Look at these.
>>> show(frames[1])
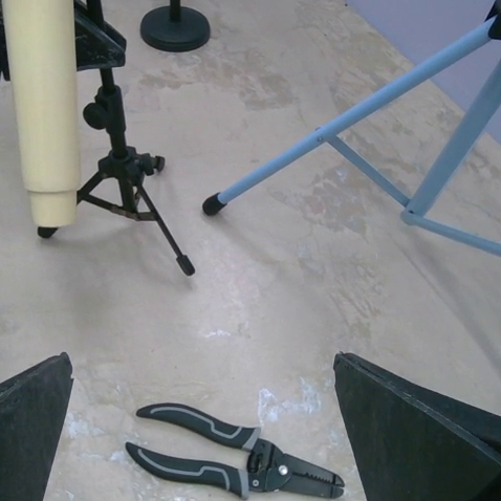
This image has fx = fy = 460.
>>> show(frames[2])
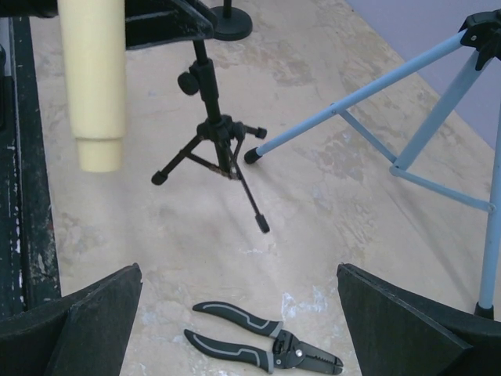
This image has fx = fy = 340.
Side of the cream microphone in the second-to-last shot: left.
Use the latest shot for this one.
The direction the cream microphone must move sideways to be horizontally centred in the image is right.
